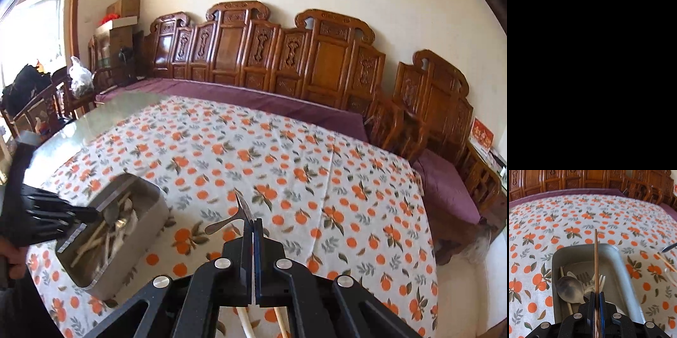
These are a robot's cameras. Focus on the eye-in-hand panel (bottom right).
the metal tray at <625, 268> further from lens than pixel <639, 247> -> no
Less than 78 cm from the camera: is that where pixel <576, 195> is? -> yes
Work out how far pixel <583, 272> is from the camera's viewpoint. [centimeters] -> 21.8 cm
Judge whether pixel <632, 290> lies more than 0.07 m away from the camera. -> yes
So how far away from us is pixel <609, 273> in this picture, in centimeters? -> 22.3 cm
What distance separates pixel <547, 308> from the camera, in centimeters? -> 16.5 cm
